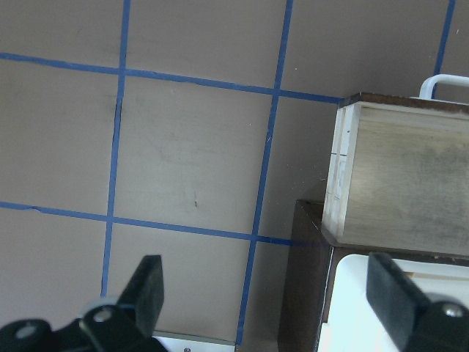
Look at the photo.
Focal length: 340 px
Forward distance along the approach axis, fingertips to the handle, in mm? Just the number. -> 246
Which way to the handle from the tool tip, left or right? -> right
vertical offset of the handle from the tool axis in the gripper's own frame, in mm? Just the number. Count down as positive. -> -96
